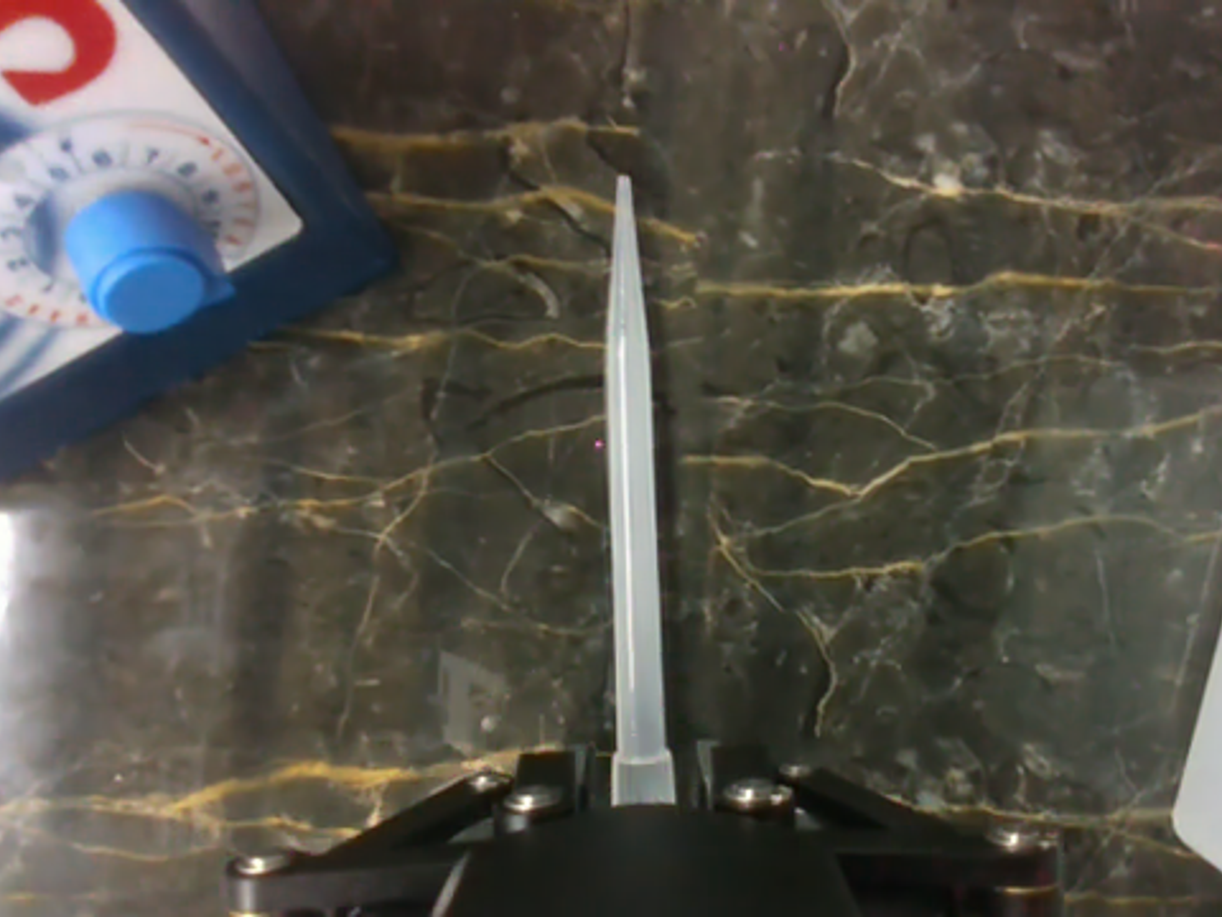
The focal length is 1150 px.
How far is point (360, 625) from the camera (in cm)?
26.9
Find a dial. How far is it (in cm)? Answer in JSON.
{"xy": [151, 261], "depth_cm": 18.8}
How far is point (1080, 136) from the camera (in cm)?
28.0
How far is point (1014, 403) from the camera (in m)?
0.279
